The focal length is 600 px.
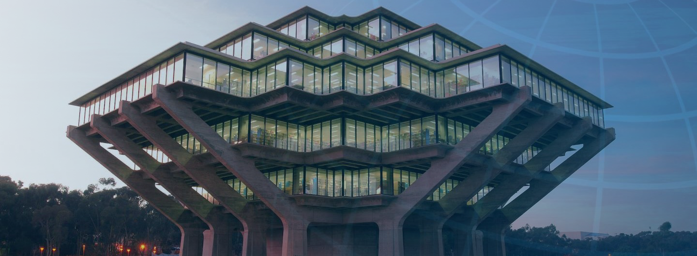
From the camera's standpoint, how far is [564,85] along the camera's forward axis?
184ft

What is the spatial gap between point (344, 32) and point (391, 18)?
25.7 feet

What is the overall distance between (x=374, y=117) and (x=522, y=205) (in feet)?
77.8

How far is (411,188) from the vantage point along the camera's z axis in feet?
162

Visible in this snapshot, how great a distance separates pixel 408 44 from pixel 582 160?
24.2 meters

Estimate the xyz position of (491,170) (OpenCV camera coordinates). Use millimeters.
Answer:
(12491, 3711, 52188)

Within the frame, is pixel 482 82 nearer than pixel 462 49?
Yes

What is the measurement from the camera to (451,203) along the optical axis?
178ft

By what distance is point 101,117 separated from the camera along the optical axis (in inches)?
2007

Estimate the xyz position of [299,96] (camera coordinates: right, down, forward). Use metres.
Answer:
(-3.77, -2.43, 45.72)

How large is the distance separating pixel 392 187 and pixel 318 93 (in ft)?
37.2

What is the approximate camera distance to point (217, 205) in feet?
191

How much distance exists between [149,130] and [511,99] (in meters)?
28.6

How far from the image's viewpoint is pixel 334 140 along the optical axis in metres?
49.9

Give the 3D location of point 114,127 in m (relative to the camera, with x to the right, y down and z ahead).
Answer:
(-20.27, -0.02, 51.69)

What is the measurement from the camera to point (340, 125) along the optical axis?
49.8 metres

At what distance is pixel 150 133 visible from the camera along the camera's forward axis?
47281mm

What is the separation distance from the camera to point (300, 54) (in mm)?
46250

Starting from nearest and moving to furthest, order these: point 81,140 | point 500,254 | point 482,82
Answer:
point 482,82 < point 81,140 < point 500,254

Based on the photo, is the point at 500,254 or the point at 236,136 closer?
the point at 236,136

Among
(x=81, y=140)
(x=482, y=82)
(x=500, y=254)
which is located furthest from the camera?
(x=500, y=254)

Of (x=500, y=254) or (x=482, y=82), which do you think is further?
(x=500, y=254)

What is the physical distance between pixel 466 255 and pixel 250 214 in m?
22.6
